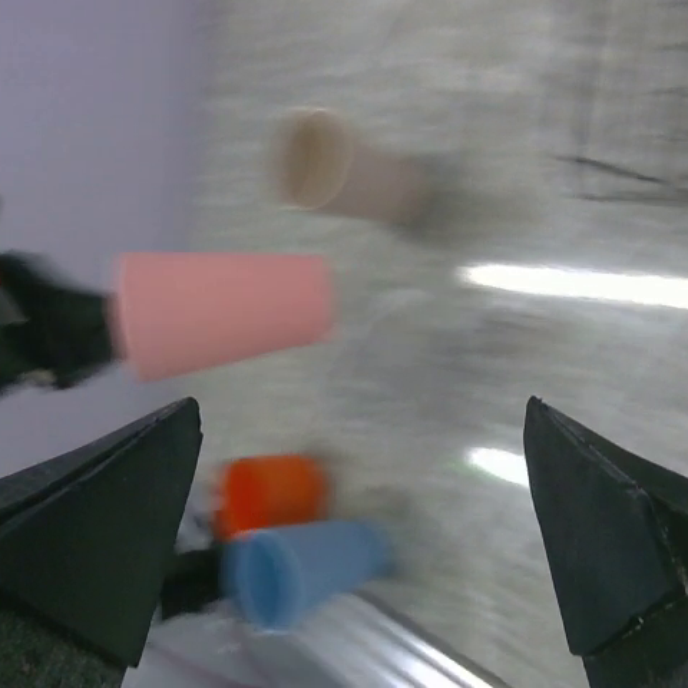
- Based on this wrist cam shot, is the salmon pink tumbler @ (188,311) left of where the TCP is now? Answer in JSON.
- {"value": true}
- Please report the left/right offset of the blue cup @ (293,566) from the gripper. (in metres) Answer in JSON. Positive means right.
- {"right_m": -0.07}
- How far forward is the blue cup @ (293,566), measured from the fingertips along where the gripper points (metres)? Answer in JSON.
- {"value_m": 0.07}
